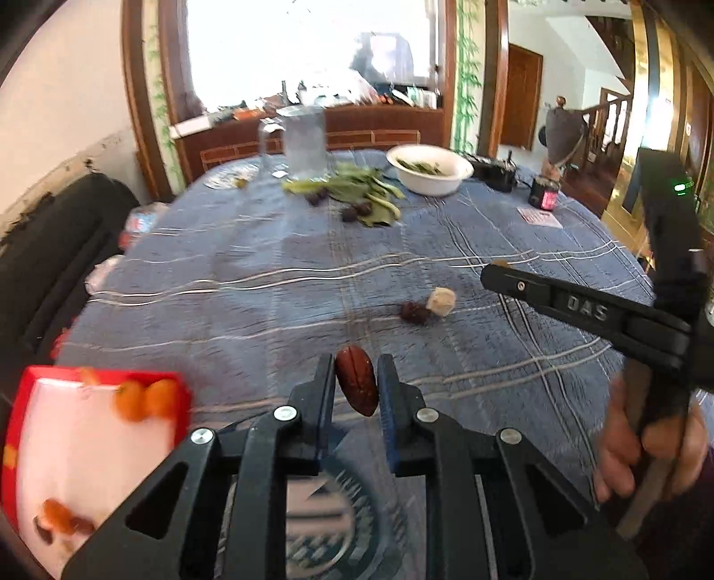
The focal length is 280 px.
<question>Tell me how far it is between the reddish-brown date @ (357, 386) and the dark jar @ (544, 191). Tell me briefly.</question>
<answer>That's roughly 0.516 meters.</answer>
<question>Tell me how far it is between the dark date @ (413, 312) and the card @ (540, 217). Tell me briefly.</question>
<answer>That's roughly 0.356 meters.</answer>
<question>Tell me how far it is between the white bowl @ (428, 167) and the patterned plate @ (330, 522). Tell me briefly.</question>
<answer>That's roughly 0.486 meters.</answer>
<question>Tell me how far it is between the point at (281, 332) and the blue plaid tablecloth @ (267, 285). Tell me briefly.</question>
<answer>That's roughly 0.067 meters.</answer>
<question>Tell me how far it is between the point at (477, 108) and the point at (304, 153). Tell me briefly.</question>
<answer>That's roughly 1.098 meters.</answer>
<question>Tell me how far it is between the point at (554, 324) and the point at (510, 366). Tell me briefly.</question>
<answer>That's roughly 0.083 meters.</answer>
